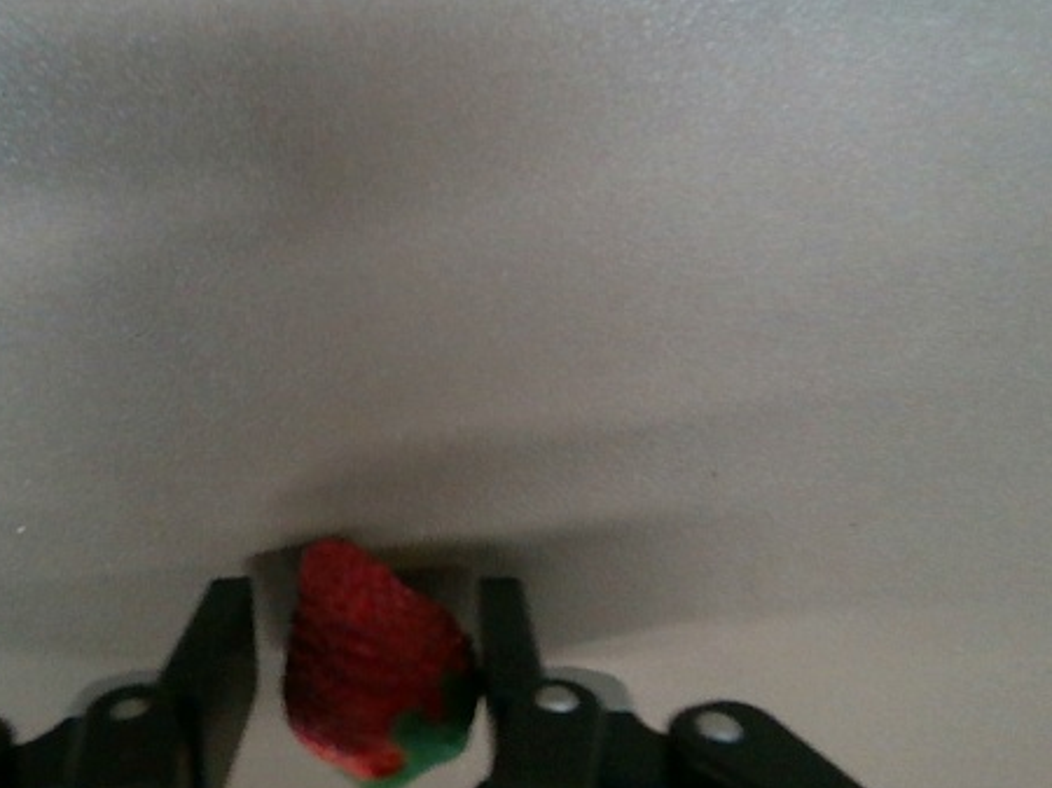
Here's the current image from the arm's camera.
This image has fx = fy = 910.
What's the red strawberry's width?
(1) 2.2in
(2) 1.3in
Answer:
2
What is the distance between the camera and the red strawberry?
(1) 3.1in
(2) 5.3in
Answer:
2
